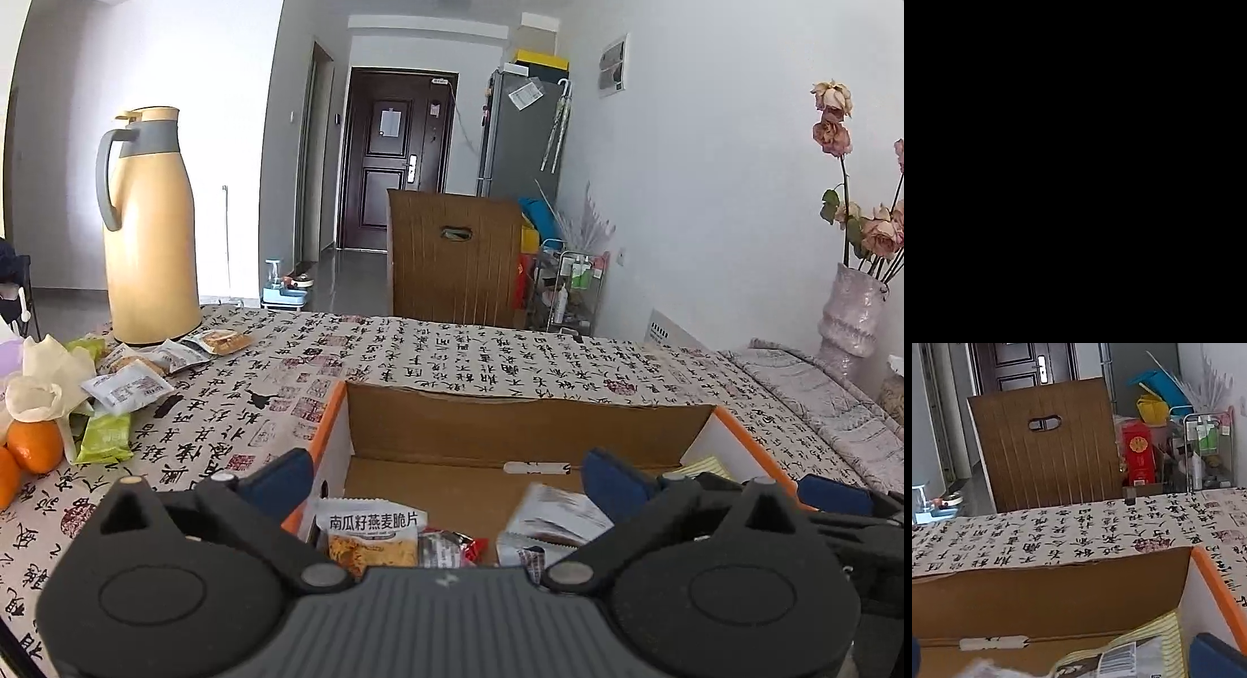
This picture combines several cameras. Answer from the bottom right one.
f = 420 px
Identify whichever of pixel (x=1124, y=670) and pixel (x=1086, y=362) lies farther from the camera.
That's pixel (x=1086, y=362).

how far is it pixel (x=1088, y=545) to pixel (x=915, y=541)
Just about 0.260 meters.

How far does the camera sit from pixel (x=978, y=378)?
About 4.518 meters.

